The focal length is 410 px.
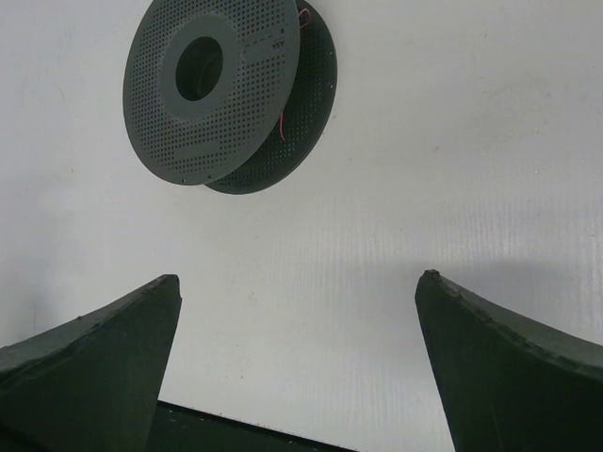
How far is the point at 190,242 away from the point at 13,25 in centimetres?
54.7

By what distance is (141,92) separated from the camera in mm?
377

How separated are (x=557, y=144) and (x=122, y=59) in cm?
47.6

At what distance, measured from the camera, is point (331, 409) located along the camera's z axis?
330mm

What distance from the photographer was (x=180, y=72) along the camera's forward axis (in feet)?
1.181

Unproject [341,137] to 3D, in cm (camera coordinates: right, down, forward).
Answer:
(3.3, -7.4, 34.0)

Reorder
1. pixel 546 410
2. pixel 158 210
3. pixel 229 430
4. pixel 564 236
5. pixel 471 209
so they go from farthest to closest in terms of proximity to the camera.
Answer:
1. pixel 158 210
2. pixel 229 430
3. pixel 471 209
4. pixel 564 236
5. pixel 546 410

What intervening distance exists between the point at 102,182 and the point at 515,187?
460 mm

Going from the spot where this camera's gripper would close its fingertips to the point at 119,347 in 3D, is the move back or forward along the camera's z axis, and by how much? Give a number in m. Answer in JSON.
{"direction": "back", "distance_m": 0.052}

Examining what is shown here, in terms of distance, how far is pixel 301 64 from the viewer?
36.4cm

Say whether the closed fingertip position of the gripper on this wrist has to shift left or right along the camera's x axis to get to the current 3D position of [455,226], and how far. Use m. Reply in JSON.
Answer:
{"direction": "right", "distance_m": 0.111}

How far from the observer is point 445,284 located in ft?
0.404

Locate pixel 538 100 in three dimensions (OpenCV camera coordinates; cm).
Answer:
(15.6, -8.3, 26.6)

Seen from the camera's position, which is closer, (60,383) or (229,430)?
(60,383)

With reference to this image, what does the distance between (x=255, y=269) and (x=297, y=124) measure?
5.39 inches

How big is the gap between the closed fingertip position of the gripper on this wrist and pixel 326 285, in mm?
193

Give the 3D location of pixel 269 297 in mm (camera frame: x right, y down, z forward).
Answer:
(-29, 64, 367)

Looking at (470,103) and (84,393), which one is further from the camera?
(470,103)

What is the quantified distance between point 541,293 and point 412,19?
0.725ft

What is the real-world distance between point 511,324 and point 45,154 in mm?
656

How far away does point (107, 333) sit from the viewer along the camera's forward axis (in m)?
0.091

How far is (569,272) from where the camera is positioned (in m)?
0.252

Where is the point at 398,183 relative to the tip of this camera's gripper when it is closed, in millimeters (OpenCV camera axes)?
(75, -52, 162)

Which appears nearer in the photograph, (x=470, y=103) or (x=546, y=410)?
(x=546, y=410)

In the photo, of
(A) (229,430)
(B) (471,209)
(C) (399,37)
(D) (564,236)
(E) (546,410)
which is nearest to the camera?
(E) (546,410)

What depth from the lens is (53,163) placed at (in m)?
0.570

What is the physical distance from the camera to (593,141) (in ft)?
0.818
